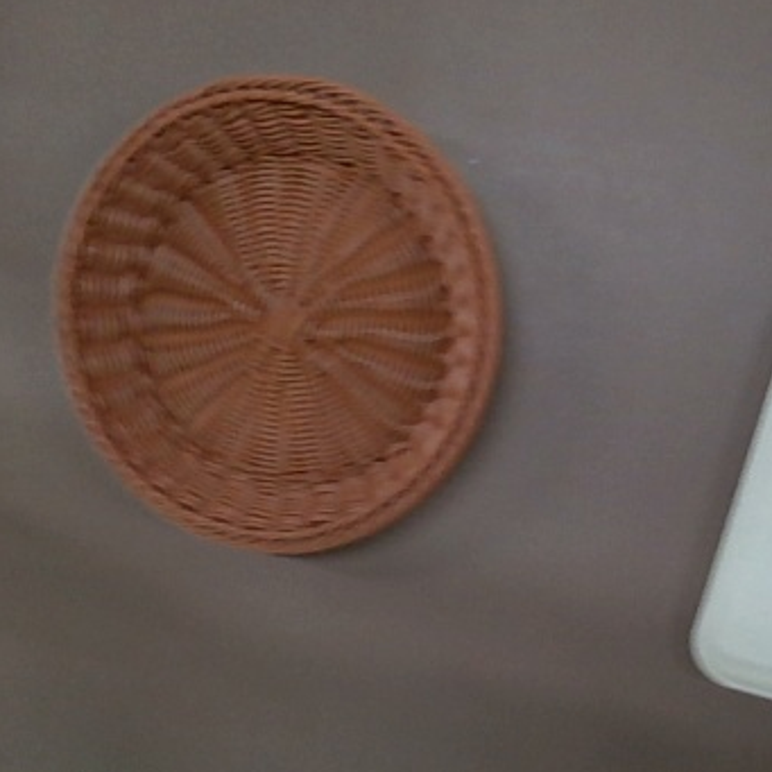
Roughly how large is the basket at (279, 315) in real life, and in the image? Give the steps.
Physical span ≈ 28.8 cm
Edges: (116, 151), (443, 478)
Span in the image = sqrt((443 - 116)^2 + (478 - 151)^2) = 462 px
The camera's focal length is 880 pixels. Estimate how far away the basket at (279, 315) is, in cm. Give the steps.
Depth = focal length * physical span / span in the image = 880 * 28.8 / 462 = 54.9 cm
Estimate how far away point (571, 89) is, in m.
0.553
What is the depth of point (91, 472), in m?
0.643
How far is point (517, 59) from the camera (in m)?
0.555
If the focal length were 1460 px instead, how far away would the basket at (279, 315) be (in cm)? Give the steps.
Depth = focal length * physical span / span in the image = 1460 * 28.8 / 462 = 91.0 cm
